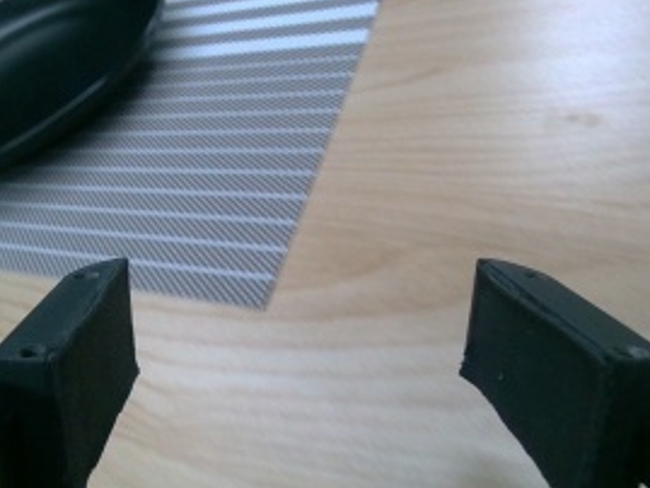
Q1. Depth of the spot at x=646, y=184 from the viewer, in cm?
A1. 17.8 centimeters

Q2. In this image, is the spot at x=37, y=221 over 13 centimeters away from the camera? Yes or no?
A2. yes

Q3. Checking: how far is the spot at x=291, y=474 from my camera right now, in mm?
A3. 143 millimeters

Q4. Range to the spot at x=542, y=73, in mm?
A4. 219 millimeters

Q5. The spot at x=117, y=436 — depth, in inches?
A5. 6.3 inches

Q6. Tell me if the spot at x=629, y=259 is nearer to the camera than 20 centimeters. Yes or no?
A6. yes

